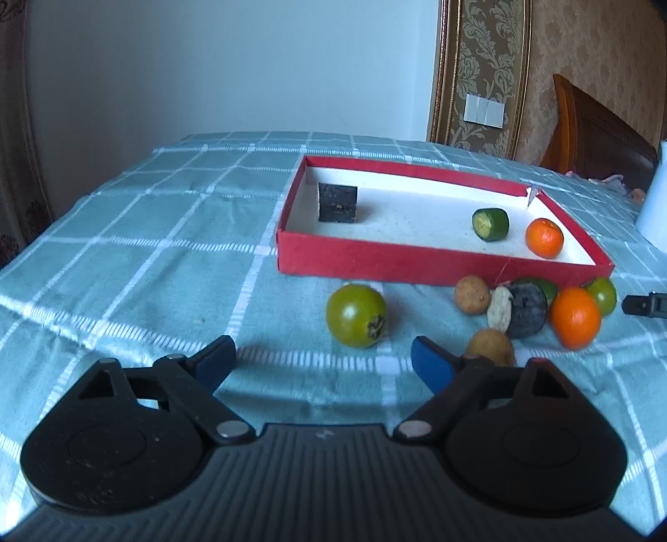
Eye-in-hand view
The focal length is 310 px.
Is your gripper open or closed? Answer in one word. Open
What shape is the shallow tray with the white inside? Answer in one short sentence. The tray is rectangular.
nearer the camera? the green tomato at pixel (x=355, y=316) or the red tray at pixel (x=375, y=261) green tomato
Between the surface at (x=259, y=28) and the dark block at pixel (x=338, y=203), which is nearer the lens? dark block at pixel (x=338, y=203)
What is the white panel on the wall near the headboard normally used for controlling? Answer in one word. Lights
